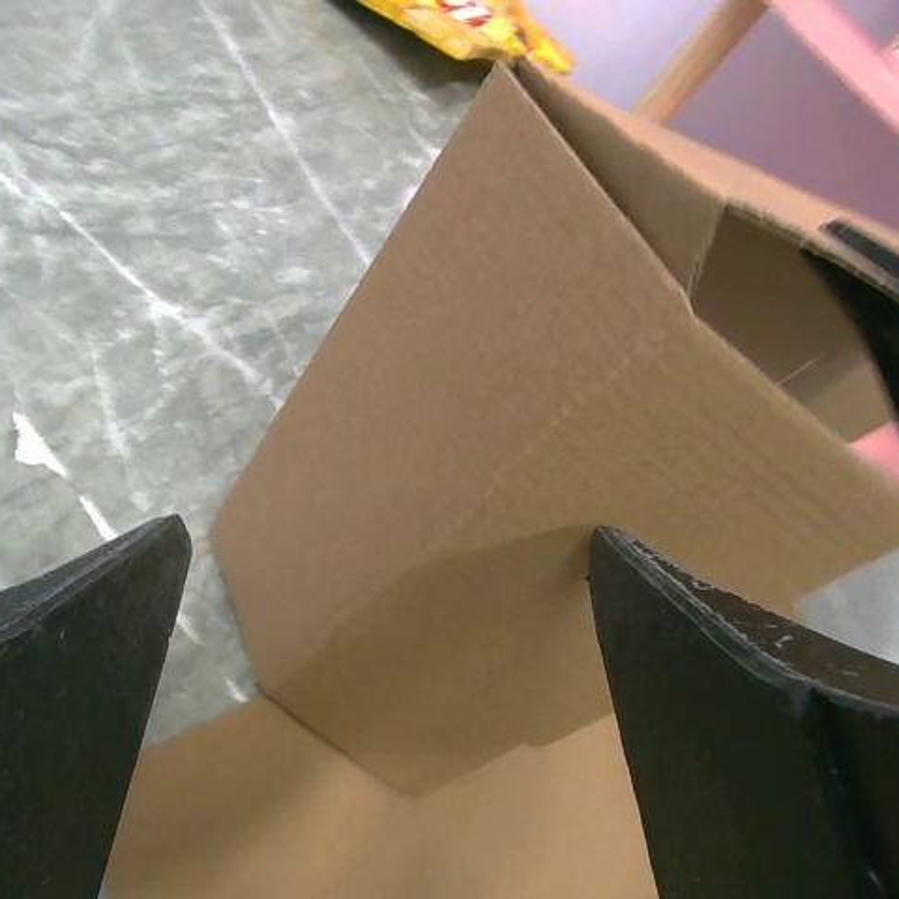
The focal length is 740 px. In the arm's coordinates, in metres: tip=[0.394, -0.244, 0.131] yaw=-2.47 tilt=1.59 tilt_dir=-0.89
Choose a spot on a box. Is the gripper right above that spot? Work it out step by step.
Box: at (592, 336)
Spot straight below the gripper: (219, 723)
Error right in the image ≈ 0.014 m
Error up in the image ≈ 0.017 m
Image right, in the arm's axes = (cos(yaw), sin(yaw)) = (cos(-2.47), sin(-2.47)) = (-0.783, -0.622)
Image up, in the arm's axes = (-sin(yaw), cos(yaw)) = (0.622, -0.783)
Move = error right × image right + error up × image up = 0.014 × (-0.783, -0.622) + 0.017 × (0.622, -0.783) = (0.000, -0.022) m
Target = tip + move = (0.394, -0.244) + (0.000, -0.022) = (0.394, -0.266) m
Length of the move = √(0.000² + (-0.022)²) = 0.022 m
Lined up (within 0.02 m)? 0.022 ≥ 0.02, so no
